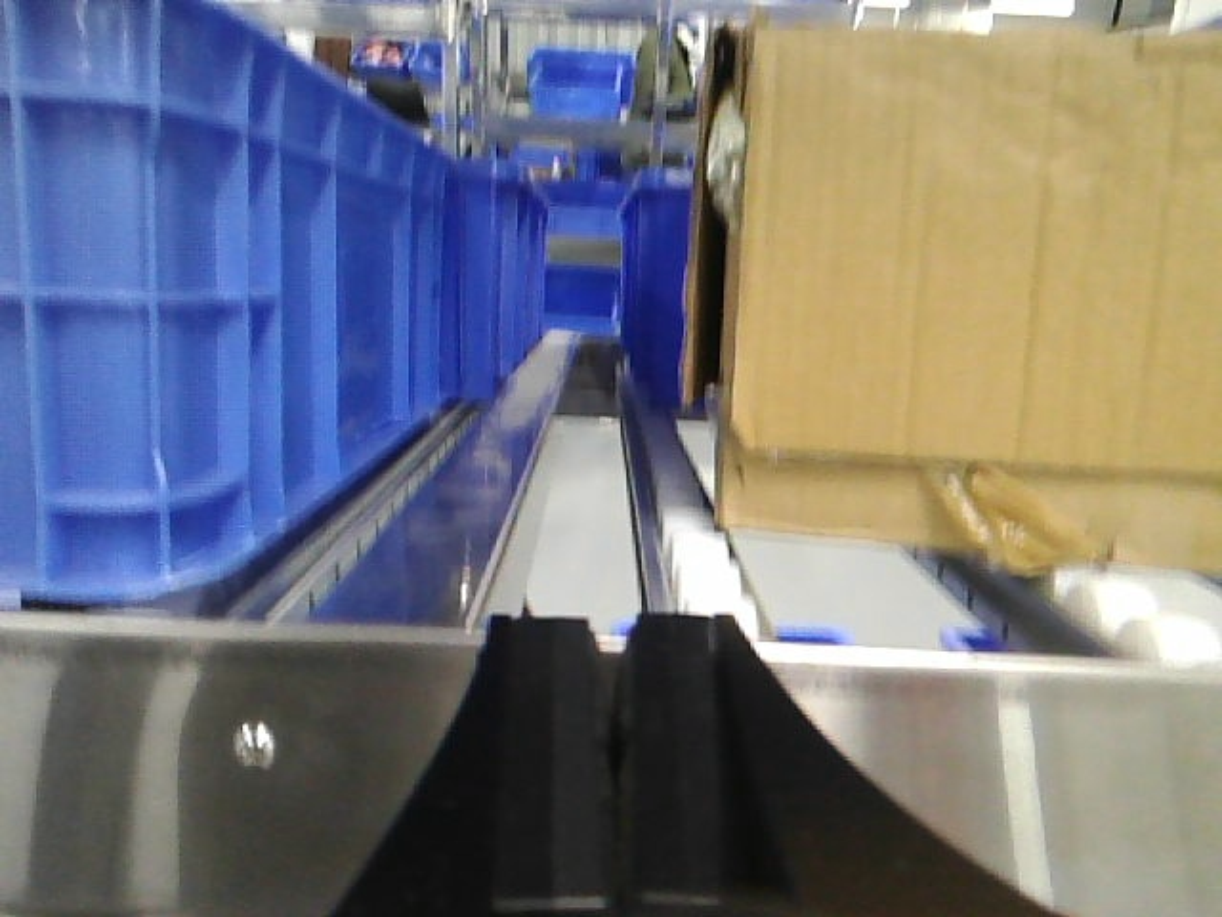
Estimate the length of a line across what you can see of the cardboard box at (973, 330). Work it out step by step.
True size ≈ 19.2 cm
Opposite edges: (967, 551), (983, 37)
Size in pixels = √((983 - 967)² + (551 - 37)²) = 514 px
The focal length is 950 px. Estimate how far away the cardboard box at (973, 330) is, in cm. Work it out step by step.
Distance from the camera = focal length × true size / size in pixels = 950 × 19.2 / 514 = 35.5 cm
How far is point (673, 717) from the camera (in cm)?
9.5
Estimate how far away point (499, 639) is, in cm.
10.9
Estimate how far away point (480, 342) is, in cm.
73.1
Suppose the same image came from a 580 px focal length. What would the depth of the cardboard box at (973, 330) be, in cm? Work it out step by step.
Distance from the camera = focal length × true size / size in pixels = 580 × 19.2 / 514 = 21.7 cm
